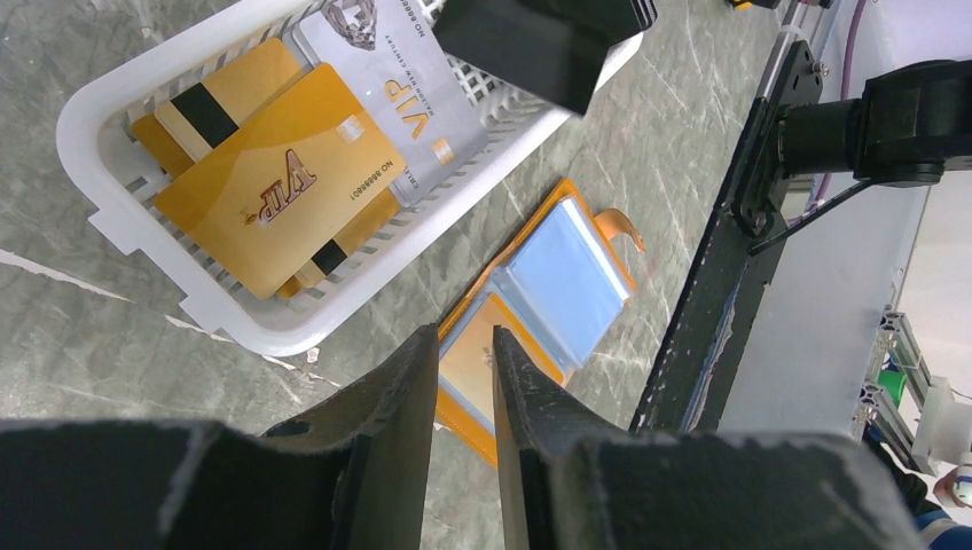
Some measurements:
If the left and right halves of the photo were swapped, would the part of the white basket located at <277, 327> end up in the right half? Answer: yes
If the gripper needs to reach the orange-gold card located at <268, 197>, does it go right or left from the camera's viewpoint? Answer: left
Should the operator aim the camera further right or left to push the white basket located at <277, 327> out of the frame sooner? Answer: right
